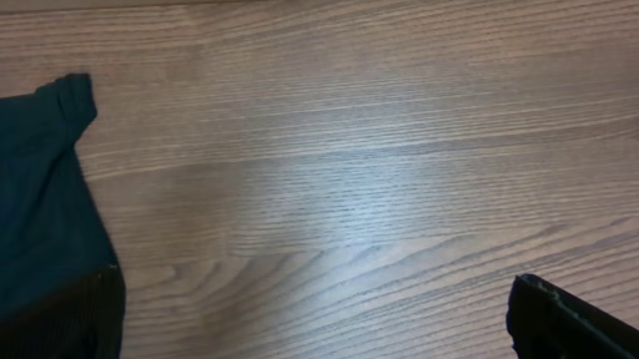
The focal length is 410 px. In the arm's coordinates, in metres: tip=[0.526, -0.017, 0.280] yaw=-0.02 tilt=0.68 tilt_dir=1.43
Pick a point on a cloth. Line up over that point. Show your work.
Cloth: pixel (13, 238)
Going straight down, the gripper lands at: (285, 248)
Offset right in the image ≈ -0.232 m
Offset up in the image ≈ 0.004 m
Image right, in the arm's axes = (cos(yaw), sin(yaw)) = (cos(-0.02), sin(-0.02)) = (1.000, -0.020)
Image up, in the arm's axes = (-sin(yaw), cos(yaw)) = (0.020, 1.000)
Move = offset right × image right + offset up × image up = -0.232 × (1.000, -0.020) + 0.004 × (0.020, 1.000) = (-0.232, 0.009) m
New position = tip + move = (0.526, -0.017) + (-0.232, 0.009) = (0.294, -0.008) m
Length of the move = √((-0.232)² + 0.009²) = 0.232 m
Lined up before the move (within 0.02 m)? 0.232 ≥ 0.02, so no
